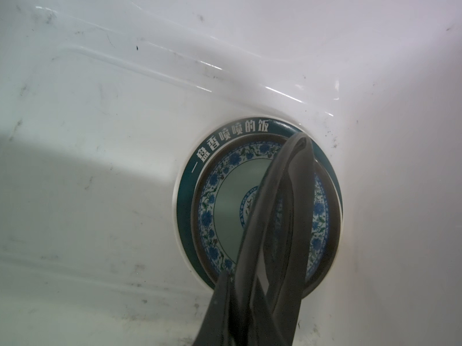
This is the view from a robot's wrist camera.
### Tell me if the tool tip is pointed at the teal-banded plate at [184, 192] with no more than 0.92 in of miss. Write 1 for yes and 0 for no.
0

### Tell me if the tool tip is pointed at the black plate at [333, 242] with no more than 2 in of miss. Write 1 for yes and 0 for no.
0

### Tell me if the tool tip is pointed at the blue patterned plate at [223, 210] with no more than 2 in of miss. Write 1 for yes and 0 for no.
1

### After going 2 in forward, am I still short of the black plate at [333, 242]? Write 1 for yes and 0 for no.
1

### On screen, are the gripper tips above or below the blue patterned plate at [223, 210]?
below

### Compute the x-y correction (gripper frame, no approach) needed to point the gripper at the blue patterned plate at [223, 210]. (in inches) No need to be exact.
1 left / 1 down

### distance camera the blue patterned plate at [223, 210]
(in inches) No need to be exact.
7

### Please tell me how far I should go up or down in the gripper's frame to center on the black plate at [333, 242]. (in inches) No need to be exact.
3 down

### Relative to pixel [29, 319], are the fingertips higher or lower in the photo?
higher

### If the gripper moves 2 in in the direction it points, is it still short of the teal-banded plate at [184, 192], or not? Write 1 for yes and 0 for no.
1

